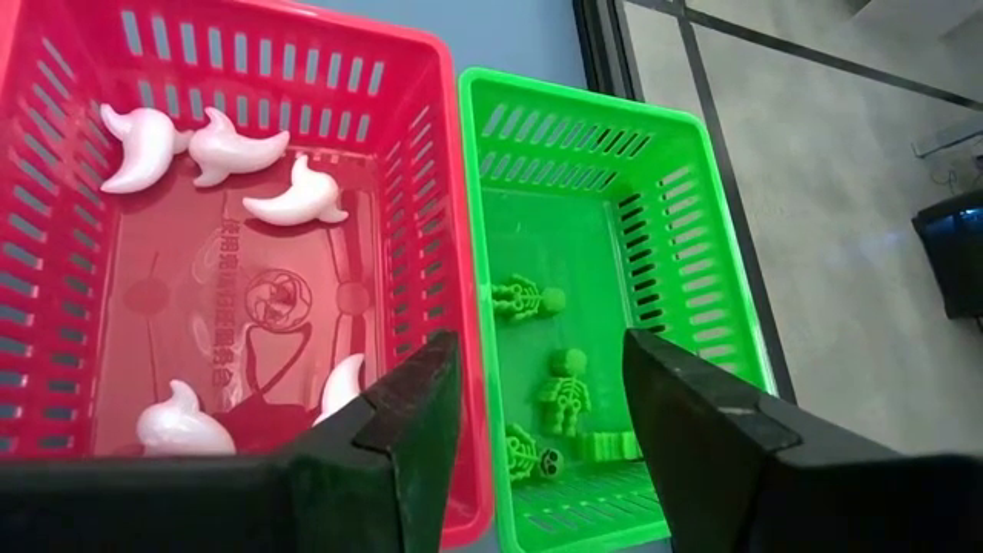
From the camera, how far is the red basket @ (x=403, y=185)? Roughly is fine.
approximately 181 mm

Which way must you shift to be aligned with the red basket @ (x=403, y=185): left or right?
left

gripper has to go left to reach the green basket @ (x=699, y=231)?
no

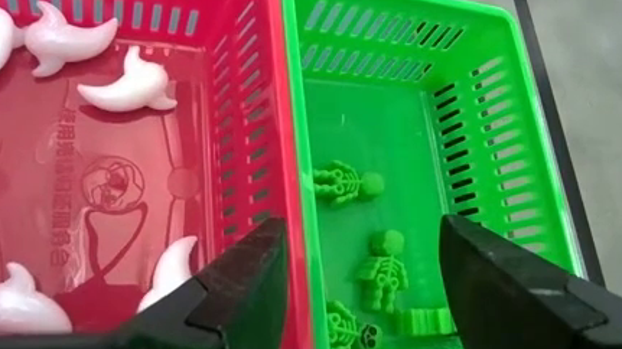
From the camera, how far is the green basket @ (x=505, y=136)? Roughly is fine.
approximately 204 mm

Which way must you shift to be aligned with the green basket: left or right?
right

